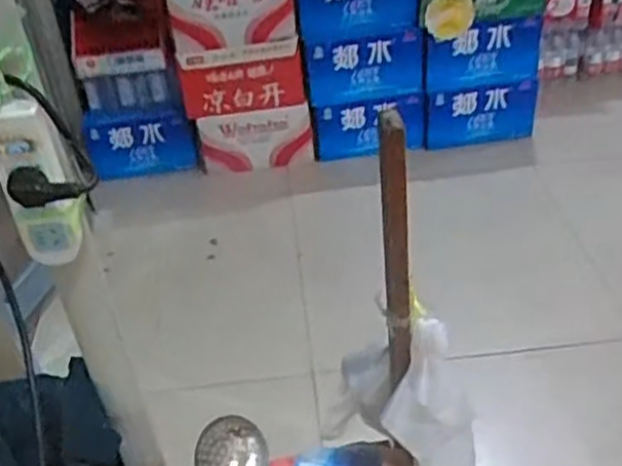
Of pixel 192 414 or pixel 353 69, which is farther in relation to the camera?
pixel 353 69

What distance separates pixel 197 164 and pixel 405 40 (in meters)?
0.799

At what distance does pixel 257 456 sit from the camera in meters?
0.993

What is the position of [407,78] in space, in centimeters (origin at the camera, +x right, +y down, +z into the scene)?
(32.8, -52.4, 253.7)

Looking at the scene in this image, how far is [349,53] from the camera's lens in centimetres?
229.1

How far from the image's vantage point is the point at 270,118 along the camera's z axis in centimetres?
247.7

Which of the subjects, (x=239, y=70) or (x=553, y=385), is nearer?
(x=553, y=385)

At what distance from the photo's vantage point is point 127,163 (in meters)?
2.476

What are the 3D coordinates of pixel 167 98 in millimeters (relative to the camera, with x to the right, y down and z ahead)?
(-473, -446, 2427)

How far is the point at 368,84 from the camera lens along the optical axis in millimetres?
2398

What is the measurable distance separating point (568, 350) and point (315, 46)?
3.871ft

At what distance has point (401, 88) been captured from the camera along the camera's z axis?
259.5 cm

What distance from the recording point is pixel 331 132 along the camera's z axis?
99.42 inches

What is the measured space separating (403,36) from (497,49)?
1.592 feet

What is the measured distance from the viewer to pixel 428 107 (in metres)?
2.469

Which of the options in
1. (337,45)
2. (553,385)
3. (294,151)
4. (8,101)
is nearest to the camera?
(8,101)

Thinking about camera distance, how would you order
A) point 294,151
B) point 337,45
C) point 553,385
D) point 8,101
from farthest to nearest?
point 294,151
point 337,45
point 553,385
point 8,101

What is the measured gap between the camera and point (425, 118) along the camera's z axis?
245.2cm

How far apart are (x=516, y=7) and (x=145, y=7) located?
4.355 ft

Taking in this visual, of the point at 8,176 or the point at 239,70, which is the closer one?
the point at 8,176

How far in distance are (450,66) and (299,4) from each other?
2.030 ft

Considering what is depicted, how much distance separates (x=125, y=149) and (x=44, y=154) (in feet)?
6.108

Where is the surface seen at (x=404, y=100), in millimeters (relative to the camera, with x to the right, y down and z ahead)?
(329, -467, 2624)
